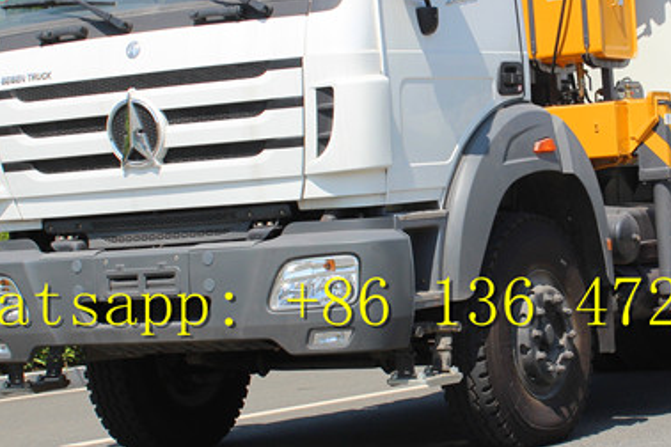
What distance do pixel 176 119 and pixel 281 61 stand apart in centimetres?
62

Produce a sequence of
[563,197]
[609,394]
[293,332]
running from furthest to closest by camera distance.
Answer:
1. [609,394]
2. [563,197]
3. [293,332]

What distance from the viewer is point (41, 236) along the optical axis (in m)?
7.64

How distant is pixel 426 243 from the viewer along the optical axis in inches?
276

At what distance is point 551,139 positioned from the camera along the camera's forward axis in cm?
767

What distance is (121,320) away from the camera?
7076 millimetres

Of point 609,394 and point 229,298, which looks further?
point 609,394

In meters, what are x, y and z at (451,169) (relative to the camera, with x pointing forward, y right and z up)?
(7.17, 0.57, 0.26)

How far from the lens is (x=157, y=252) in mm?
6903

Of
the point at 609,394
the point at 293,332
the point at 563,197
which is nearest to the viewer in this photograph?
the point at 293,332

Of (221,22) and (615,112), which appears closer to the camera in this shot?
(221,22)

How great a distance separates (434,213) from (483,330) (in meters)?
0.69

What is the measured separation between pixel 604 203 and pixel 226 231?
2.51 meters

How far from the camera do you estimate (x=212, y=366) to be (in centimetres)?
808

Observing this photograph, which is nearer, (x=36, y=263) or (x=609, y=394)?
(x=36, y=263)

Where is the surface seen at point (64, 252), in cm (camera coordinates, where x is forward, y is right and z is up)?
(735, -131, -14)

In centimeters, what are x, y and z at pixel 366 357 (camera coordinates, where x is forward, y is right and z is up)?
(720, 15, -65)

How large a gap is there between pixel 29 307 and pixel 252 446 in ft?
6.14

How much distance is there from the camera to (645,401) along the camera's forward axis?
950 cm

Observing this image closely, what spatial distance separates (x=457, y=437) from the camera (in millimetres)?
8295

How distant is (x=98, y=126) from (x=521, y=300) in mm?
2244

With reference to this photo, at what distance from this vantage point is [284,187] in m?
6.72

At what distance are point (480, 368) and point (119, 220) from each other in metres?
1.89
